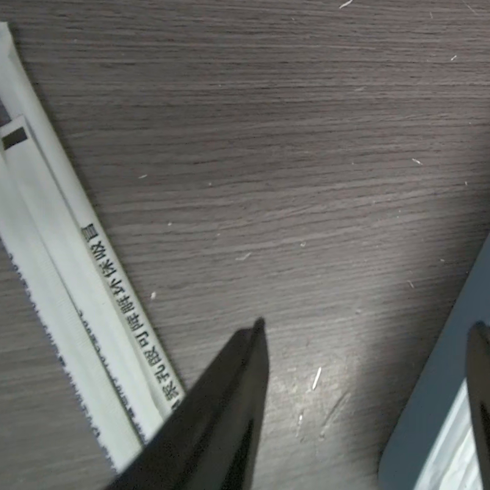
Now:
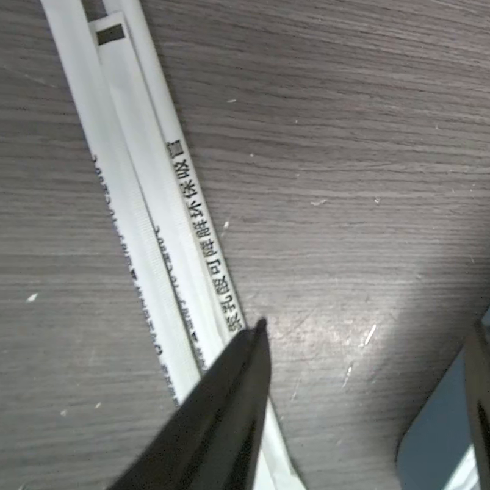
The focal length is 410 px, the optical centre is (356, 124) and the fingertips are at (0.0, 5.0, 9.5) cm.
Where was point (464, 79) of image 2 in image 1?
[372, 112]
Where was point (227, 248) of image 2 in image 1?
[156, 318]
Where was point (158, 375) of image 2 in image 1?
[100, 458]
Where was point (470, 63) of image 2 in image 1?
[376, 96]
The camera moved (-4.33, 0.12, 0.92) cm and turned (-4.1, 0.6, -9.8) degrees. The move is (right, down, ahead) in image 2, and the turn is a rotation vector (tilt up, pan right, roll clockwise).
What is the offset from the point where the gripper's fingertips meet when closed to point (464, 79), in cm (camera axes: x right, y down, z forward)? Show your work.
Same point in image 1: (372, 112)
Lens distortion: small
Corrected for the turn = (372, 112) rotated by (4.1, -0.6, 9.8) degrees = (372, 85)
Parallax in x = 372 - 464 = -92 px
Pixels from centre = 372 - 356 = 16 px
Depth = (focal length · move right - pixels from centre · move ahead) / parallax = (410 · (-4.33) - 16 · 0.92) / (-92) = (-1775.3 - 14.72) / (-92) = -1790.02 / (-92) = 19.5 cm
Right of the camera = (x - centre x) · depth / focal length = (464 - 356) · 19.5 / 410 = 5.1 cm
Down from the camera = (y - centre y) · depth / focal length = (79 - 124) · 19.5 / 410 = -2.1 cm
Offset = (right, down, depth) - fingertips = (5.1, -2.1, 19.5) - (0.0, 5.0, 9.5) = (5.1, -7.1, 10.0) cm
Between the fingers? no
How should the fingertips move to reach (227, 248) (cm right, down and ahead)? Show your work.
Same point in image 1: (156, 318)
Lens distortion: small
Corrected for the turn = (156, 318) rotated by (4.1, -0.6, 9.8) degrees = (129, 248)
Parallax in x = 129 - 227 = -98 px
Pixels from centre = 129 - 356 = -227 px
Depth = (focal length · move right - pixels from centre · move ahead) / parallax = (410 · (-4.33) - (-227) · 0.92) / (-98) = (-1775.3 - (-208.84)) / (-98) = -1566.46 / (-98) = 16.0 cm
Right of the camera ≈ -5.1 cm
Down from the camera ≈ 4.5 cm
Offset = (right, down, depth) - fingertips = (-5.1, 4.5, 16.0) - (0.0, 5.0, 9.5) = (-5.1, -0.5, 6.5) cm
Between the fingers? no
